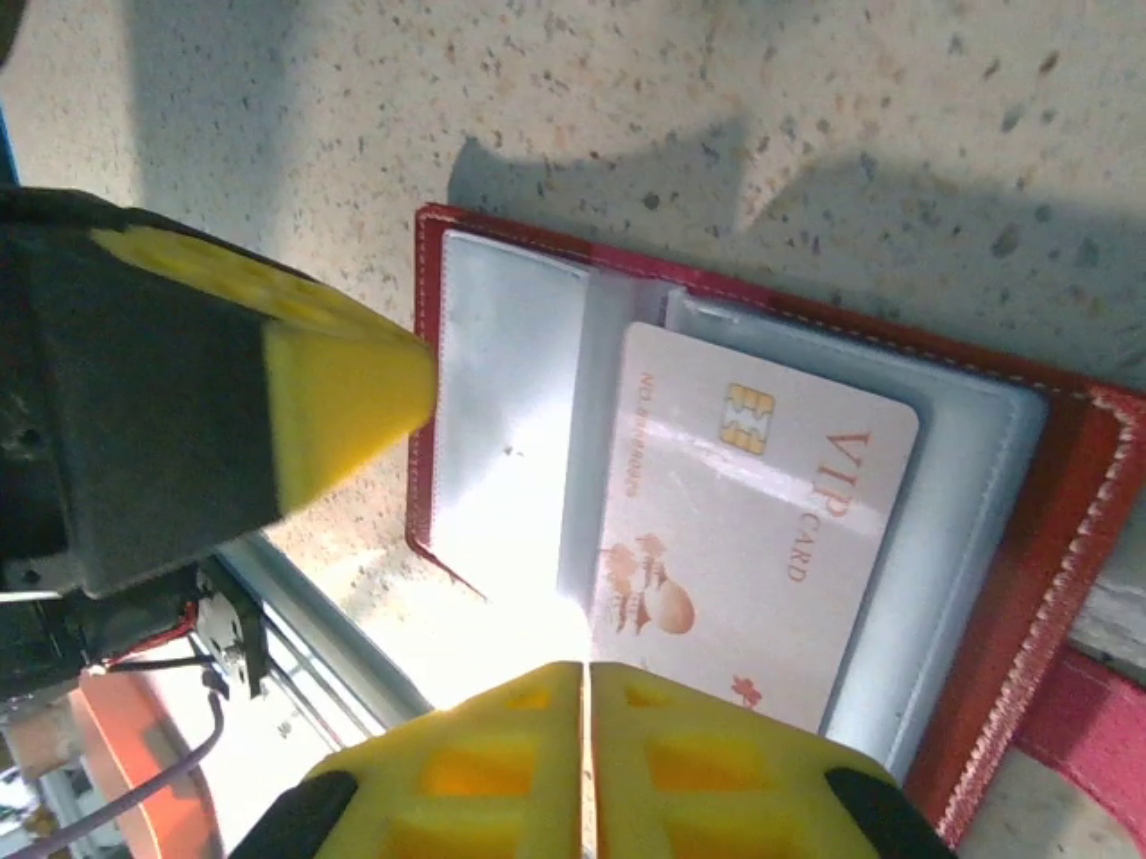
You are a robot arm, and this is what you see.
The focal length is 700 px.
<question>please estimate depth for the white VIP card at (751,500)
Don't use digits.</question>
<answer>thirteen centimetres</answer>
